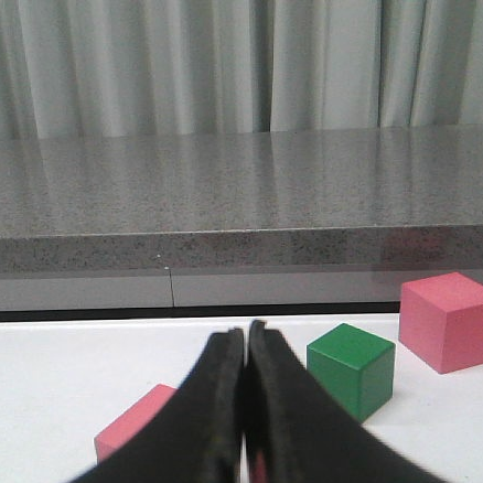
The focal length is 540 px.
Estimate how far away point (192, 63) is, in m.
1.053
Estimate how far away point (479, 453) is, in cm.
37.3
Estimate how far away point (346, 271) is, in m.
0.553
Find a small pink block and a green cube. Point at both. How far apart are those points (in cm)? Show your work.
Small pink block: pixel (450, 313), depth ≈ 43.9 cm
Green cube: pixel (350, 361), depth ≈ 39.6 cm
Difference in the image plane ≈ 9.3 cm
Depth difference = 43.9 - 39.6 = 4.3 cm
Total distance = sqrt(difference in the image plane^2 + depth difference^2) = sqrt(9.3^2 + 4.3^2) = 10.2 cm
